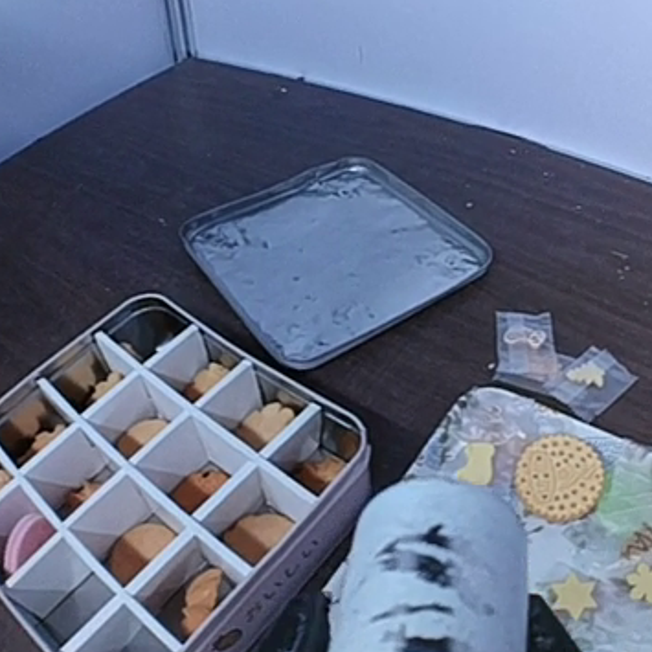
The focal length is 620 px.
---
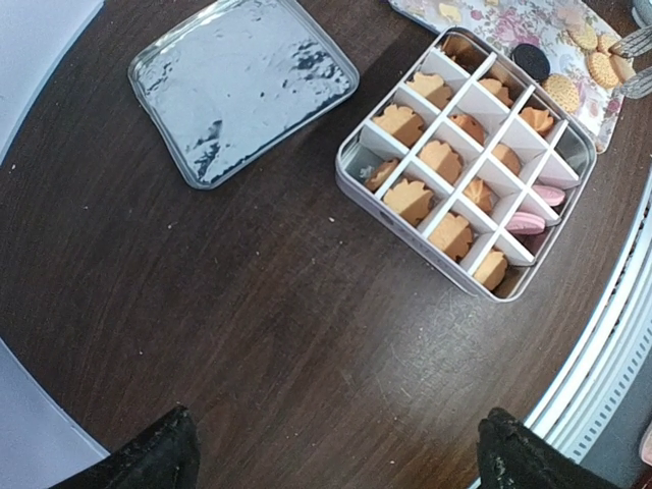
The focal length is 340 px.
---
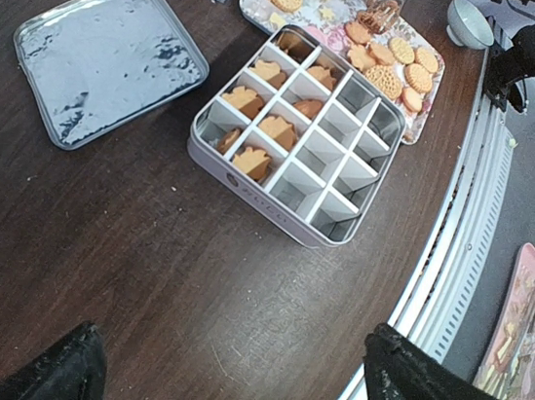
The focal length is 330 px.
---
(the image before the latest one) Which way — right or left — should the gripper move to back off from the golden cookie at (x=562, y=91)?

left

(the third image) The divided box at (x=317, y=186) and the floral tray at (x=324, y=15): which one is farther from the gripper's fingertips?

the floral tray

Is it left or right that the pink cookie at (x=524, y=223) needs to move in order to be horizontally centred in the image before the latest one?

left

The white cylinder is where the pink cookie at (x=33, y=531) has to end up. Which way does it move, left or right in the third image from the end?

right

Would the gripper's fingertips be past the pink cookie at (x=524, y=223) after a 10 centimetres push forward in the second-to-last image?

no

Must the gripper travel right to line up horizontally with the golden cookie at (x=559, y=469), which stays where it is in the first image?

yes

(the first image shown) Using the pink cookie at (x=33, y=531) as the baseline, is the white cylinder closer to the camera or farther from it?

closer

